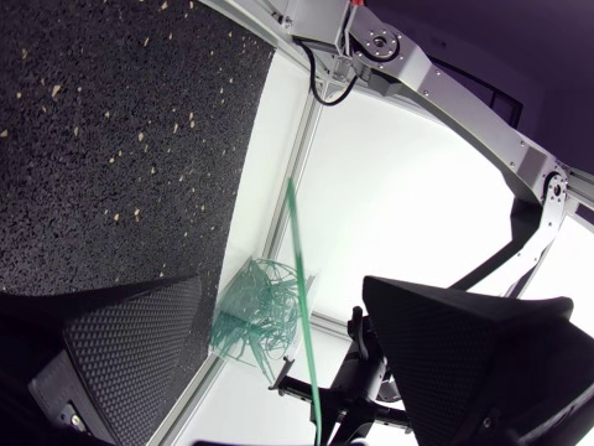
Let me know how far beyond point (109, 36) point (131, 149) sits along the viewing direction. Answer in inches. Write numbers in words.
two inches
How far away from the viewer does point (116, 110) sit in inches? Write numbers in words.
five inches
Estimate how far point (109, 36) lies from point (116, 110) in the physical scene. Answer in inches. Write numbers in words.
two inches
